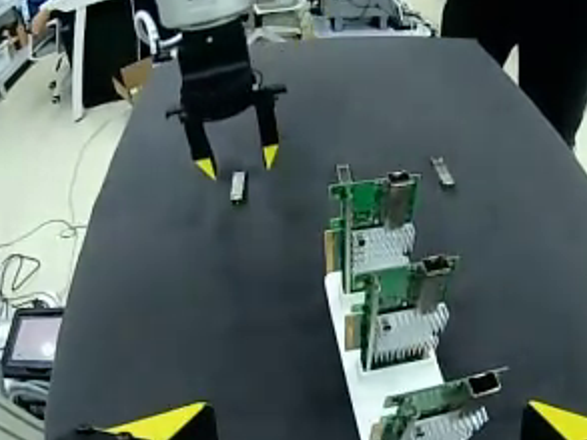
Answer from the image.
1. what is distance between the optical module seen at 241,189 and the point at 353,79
31.3 centimeters
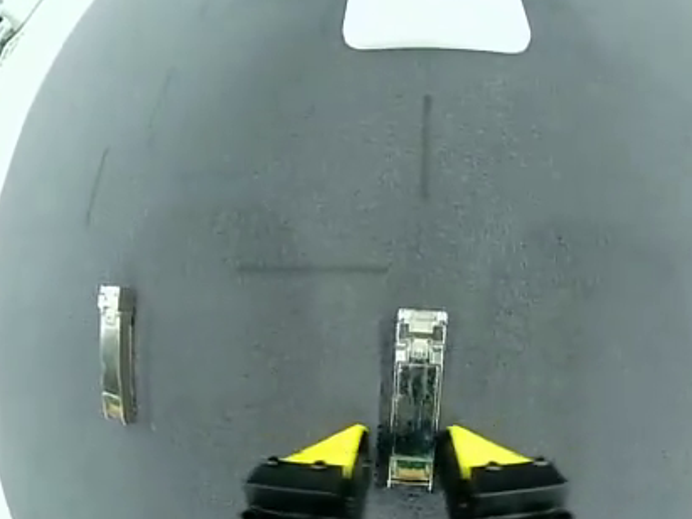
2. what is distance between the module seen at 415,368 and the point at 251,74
14.2 centimeters
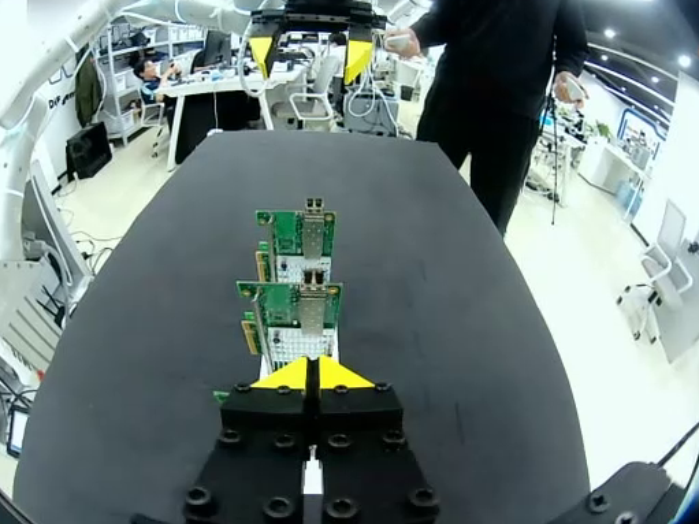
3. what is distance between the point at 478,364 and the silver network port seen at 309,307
22.8 centimeters
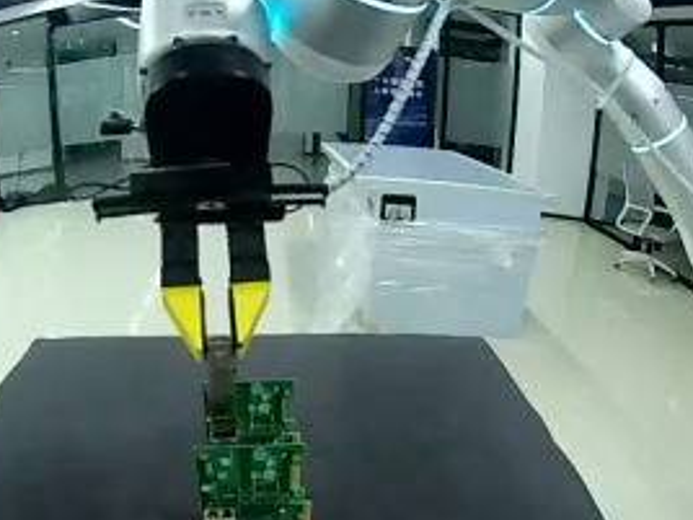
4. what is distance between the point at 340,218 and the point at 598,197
392.9 centimeters
